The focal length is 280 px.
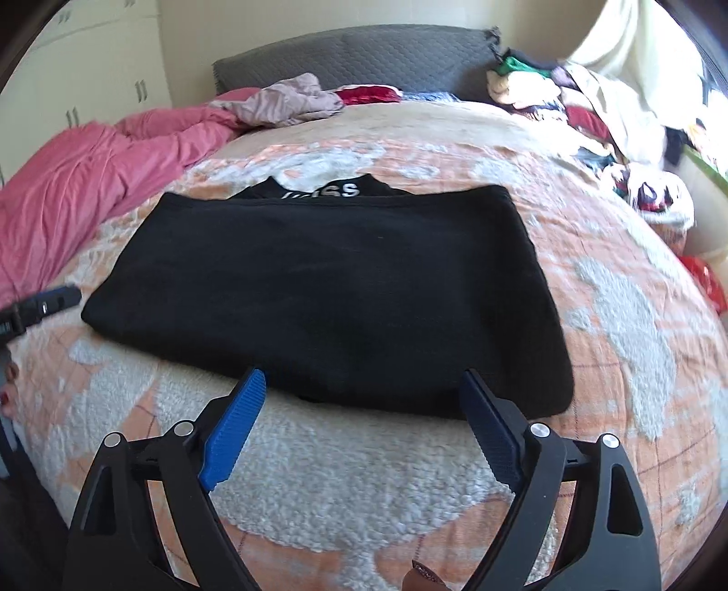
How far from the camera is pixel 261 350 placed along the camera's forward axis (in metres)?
0.148

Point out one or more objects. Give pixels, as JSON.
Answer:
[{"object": "wardrobe", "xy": [91, 68]}]

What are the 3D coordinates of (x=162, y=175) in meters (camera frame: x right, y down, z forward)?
(-0.549, -0.339, 0.570)

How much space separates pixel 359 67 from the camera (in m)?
1.409

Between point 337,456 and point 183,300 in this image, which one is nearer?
point 337,456

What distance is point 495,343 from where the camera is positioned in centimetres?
13.8

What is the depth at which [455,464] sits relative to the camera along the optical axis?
0.358 ft

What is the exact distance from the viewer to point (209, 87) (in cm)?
168.5

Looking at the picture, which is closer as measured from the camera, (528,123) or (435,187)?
(435,187)

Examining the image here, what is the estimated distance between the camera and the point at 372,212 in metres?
0.243

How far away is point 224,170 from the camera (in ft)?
1.548

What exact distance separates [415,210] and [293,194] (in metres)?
0.153

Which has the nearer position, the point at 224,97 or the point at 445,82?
the point at 224,97

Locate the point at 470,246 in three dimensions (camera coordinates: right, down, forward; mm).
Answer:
(80, -39, 193)

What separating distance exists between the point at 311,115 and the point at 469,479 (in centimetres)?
120.4

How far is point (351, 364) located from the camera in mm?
140

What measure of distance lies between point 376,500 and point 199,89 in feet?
9.744

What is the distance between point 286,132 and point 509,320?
0.961 metres
